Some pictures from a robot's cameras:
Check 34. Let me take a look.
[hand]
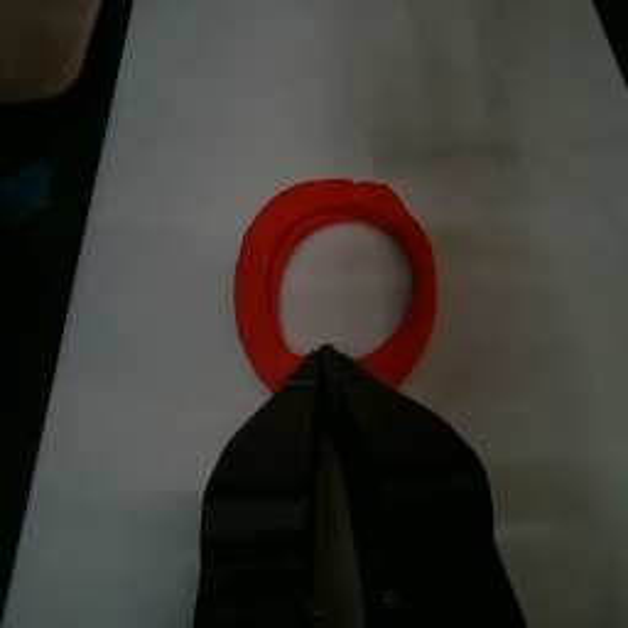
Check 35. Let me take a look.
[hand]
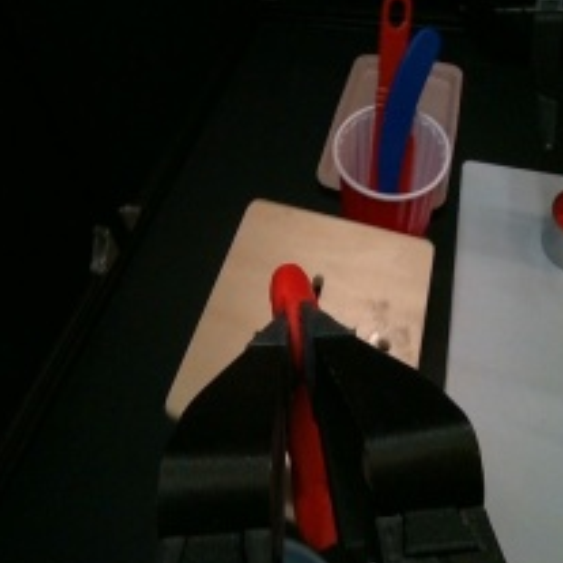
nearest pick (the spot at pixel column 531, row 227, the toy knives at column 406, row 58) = the toy knives at column 406, row 58
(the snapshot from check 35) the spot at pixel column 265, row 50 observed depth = 0.682 metres
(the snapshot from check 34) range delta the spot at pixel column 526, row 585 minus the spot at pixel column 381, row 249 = -0.031 metres
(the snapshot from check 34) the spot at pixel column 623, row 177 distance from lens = 0.173 metres
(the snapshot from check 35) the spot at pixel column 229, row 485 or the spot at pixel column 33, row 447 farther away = the spot at pixel column 33, row 447
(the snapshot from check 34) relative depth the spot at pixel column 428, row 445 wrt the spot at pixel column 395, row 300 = -0.070 metres
